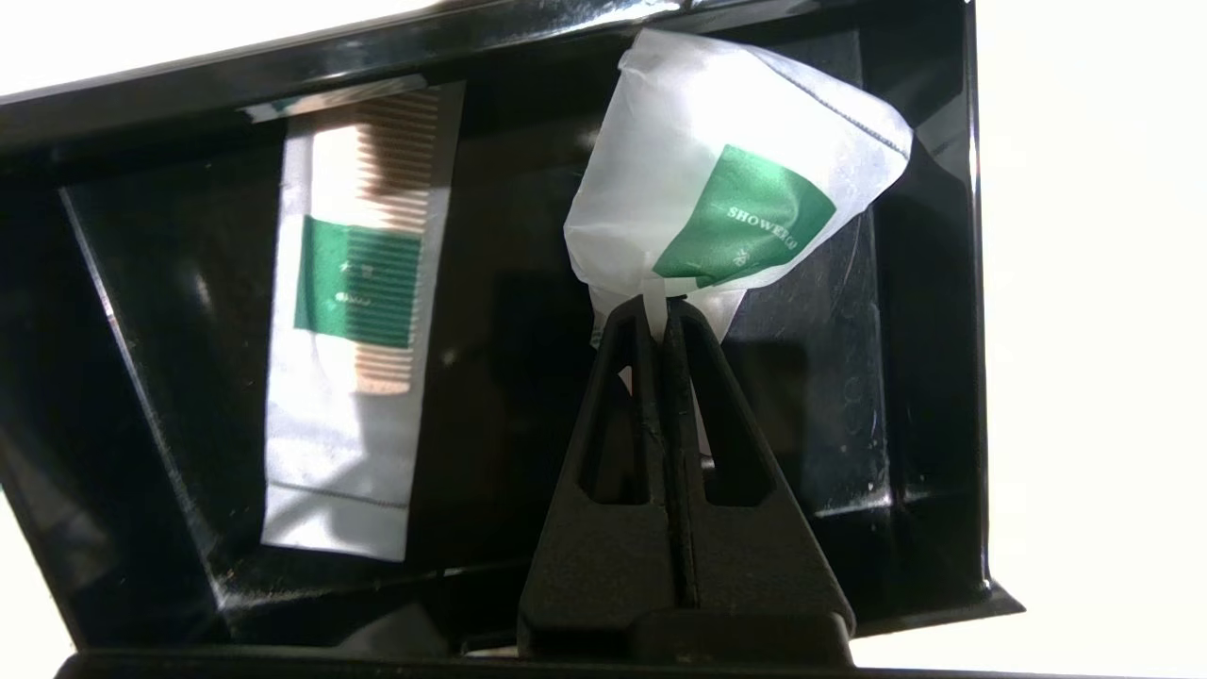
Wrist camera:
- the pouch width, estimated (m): 0.047
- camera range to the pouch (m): 0.108
